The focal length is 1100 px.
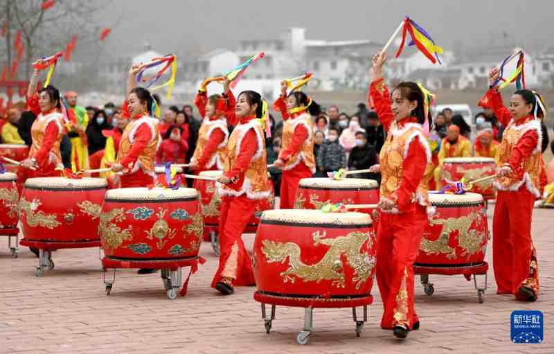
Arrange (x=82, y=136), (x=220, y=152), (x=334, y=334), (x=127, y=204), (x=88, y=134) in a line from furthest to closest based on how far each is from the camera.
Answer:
(x=88, y=134)
(x=82, y=136)
(x=220, y=152)
(x=127, y=204)
(x=334, y=334)

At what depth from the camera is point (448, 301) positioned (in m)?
8.51

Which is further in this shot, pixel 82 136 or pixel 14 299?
pixel 82 136

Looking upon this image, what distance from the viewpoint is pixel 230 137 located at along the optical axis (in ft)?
29.2

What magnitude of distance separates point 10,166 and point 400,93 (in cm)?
916

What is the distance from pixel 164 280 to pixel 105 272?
1.36 meters

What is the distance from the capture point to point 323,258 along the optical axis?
6.62 metres

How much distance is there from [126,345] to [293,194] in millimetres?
5093

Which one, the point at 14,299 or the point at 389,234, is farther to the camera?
the point at 14,299

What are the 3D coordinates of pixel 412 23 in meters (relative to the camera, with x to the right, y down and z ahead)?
(0.91, -1.03, 7.40)

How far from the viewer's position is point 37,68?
1157cm

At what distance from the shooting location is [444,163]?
14891mm

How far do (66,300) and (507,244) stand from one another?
3.50 metres

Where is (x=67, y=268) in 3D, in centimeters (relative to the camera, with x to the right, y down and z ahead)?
(-198, 87, 1041)

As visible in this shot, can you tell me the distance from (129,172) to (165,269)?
4.64 ft

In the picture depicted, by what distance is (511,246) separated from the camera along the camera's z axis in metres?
8.73

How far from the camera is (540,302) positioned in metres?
8.40

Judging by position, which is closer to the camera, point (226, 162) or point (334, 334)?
point (334, 334)

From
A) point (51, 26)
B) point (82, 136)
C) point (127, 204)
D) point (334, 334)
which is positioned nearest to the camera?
point (334, 334)

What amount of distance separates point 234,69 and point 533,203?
9.10 feet

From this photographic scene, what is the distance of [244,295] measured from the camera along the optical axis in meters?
8.74

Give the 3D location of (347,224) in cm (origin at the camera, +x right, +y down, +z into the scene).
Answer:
(43, 29, 666)

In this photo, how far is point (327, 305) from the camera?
668cm
